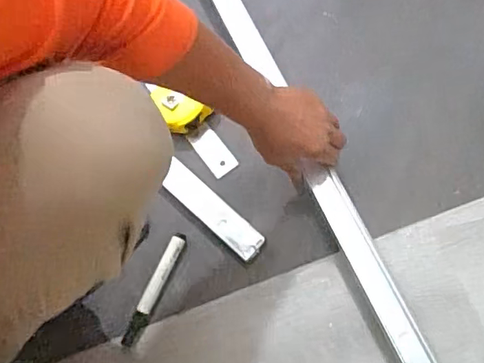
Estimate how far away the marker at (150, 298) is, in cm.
62.2
